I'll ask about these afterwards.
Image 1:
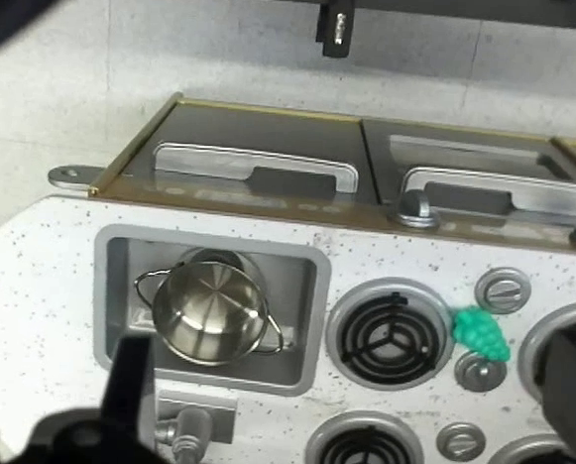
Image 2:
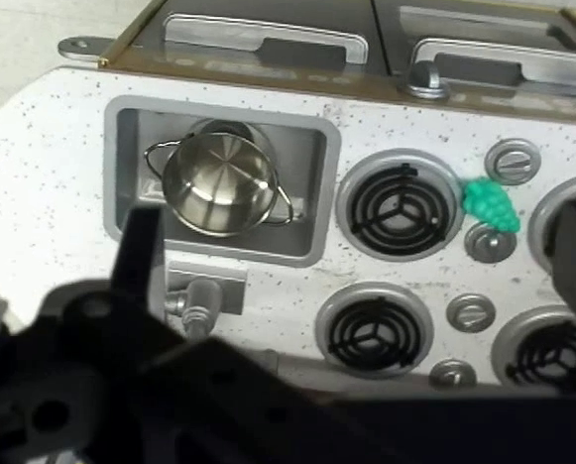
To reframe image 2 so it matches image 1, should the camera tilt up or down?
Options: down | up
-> up
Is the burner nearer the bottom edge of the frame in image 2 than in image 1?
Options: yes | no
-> no
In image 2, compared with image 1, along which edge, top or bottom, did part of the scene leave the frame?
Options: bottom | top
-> top
